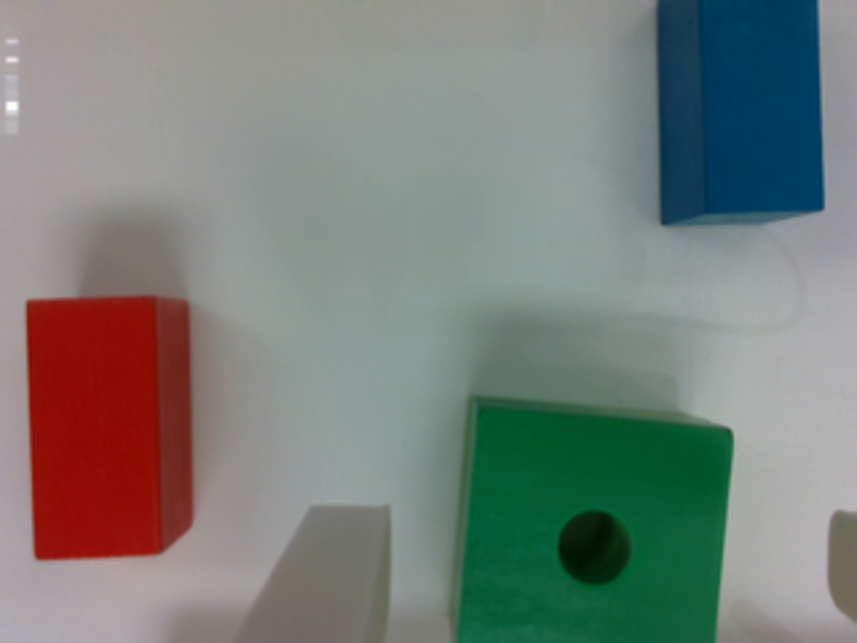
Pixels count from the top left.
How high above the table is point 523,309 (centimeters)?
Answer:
It's 0.0 centimetres up.
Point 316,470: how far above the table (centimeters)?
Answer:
Its height is 0.0 centimetres.
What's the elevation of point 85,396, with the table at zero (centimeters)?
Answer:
It's 3.0 centimetres up.
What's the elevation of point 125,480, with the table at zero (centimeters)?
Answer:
It's 3.0 centimetres up.
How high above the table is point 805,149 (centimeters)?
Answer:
It's 2.7 centimetres up.
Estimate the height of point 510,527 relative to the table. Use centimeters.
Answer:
It's 2.9 centimetres up.
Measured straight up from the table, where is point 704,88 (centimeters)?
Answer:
It's 2.7 centimetres up.
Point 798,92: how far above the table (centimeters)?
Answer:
Its height is 2.8 centimetres.
